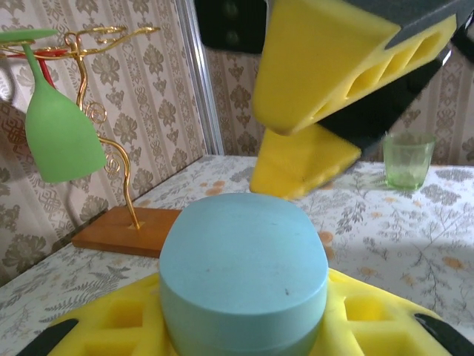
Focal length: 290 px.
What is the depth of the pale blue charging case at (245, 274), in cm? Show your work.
Actual size: about 3.5 cm
Opposite edges: (160, 274), (327, 274)
Size in the image = 327 - 160 = 167 px
Distance = focal length * actual size / size in the image = 290 * 3.5 / 167 = 6.1 cm
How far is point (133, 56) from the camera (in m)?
0.667
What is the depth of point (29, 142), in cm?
34.5
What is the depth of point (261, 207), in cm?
8.3
